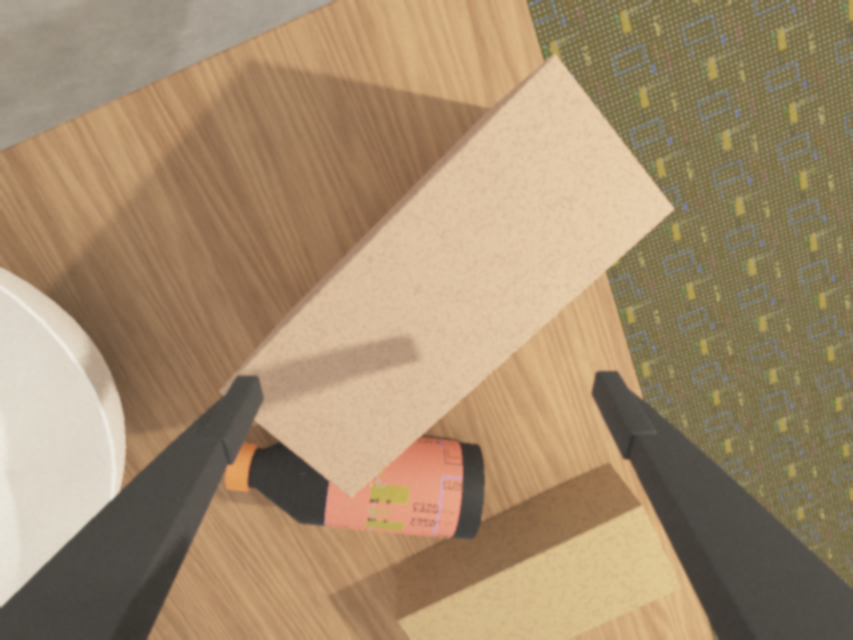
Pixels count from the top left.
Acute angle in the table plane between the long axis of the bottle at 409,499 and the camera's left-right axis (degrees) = 9
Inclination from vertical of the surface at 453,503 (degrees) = 72
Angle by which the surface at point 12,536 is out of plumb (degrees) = 35
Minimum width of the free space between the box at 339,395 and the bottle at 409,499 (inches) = 0.8
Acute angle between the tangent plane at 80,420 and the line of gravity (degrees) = 90
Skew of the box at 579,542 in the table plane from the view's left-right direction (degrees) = 28
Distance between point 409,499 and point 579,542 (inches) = 5.0
